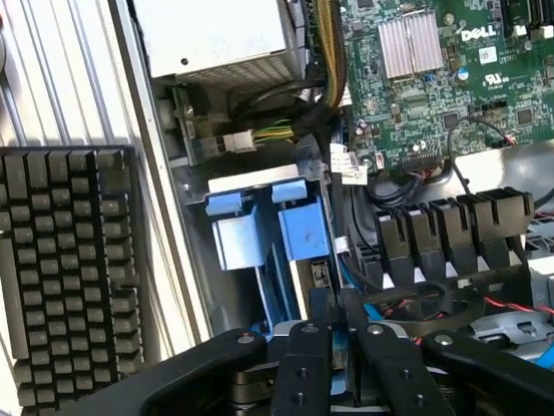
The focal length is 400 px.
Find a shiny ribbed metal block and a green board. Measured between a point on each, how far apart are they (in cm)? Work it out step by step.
Shiny ribbed metal block: at (410, 44), depth ≈ 30.4 cm
Green board: at (537, 77), depth ≈ 31.2 cm
Difference in the image plane ≈ 10.7 cm
Depth difference = 31.2 − 30.4 = 0.8 cm
Straight-line distance = √(difference in the image plane² + depth difference²) = √(10.7² + 0.8²) = 10.7 cm
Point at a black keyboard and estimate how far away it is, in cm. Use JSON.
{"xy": [67, 246], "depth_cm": 33.9}
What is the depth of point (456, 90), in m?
0.32
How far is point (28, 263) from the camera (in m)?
0.34
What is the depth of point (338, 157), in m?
0.27
